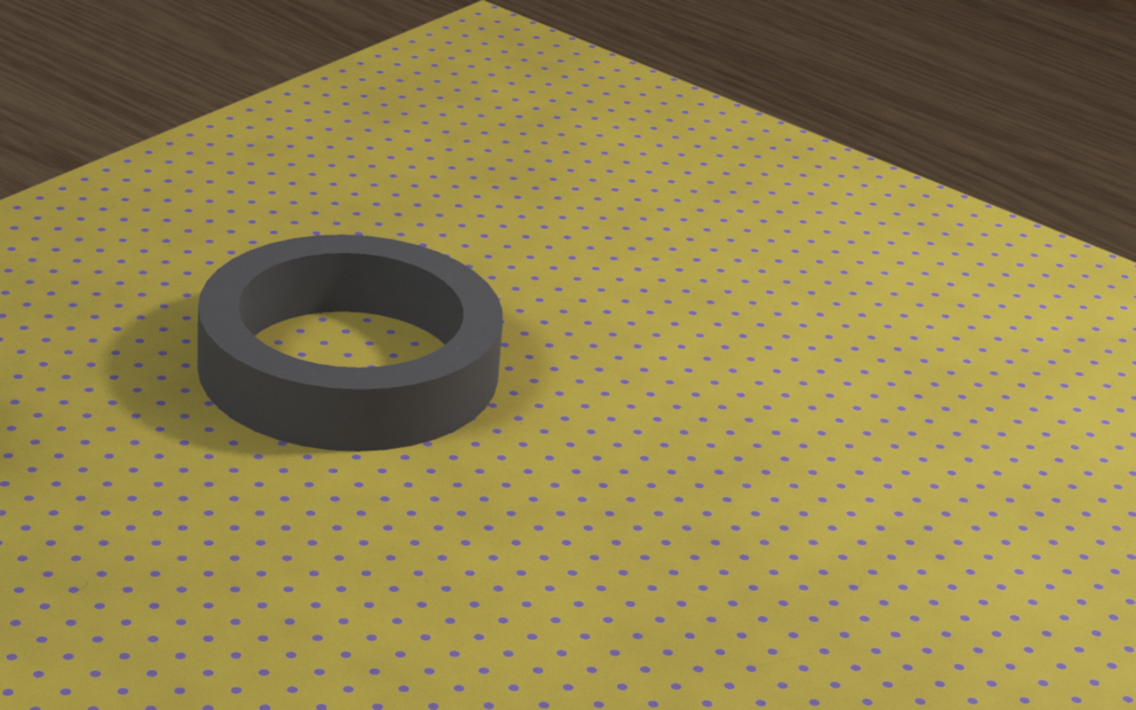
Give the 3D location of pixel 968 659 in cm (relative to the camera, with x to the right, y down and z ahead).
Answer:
(12.0, 9.1, 75.9)

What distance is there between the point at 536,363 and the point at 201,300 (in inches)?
4.64

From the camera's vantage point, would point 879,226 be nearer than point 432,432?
No

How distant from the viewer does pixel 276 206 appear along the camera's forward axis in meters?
0.964

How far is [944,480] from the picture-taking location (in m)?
0.841

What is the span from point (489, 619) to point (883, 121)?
2.250 m

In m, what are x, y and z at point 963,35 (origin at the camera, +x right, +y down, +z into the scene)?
(0.495, -0.400, 3.176)

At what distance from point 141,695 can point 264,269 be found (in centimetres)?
20.5

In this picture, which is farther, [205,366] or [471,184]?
[471,184]

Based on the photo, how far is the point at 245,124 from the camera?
102.1cm

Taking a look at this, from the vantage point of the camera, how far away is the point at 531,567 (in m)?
0.780

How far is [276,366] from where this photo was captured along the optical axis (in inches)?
32.34

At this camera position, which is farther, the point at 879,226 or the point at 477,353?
the point at 879,226

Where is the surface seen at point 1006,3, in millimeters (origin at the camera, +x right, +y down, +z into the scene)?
(567, -455, 3279)

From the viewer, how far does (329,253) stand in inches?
34.95

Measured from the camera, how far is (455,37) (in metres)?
1.110

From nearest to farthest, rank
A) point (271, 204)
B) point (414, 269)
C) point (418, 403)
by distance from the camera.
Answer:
point (418, 403) < point (414, 269) < point (271, 204)

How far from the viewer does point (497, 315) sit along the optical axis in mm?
861

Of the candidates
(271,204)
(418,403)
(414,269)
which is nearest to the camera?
(418,403)

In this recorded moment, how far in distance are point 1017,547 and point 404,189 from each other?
0.298m

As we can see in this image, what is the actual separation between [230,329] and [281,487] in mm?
64

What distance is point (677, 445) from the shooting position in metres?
0.846

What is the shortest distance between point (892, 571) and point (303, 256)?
0.237 meters
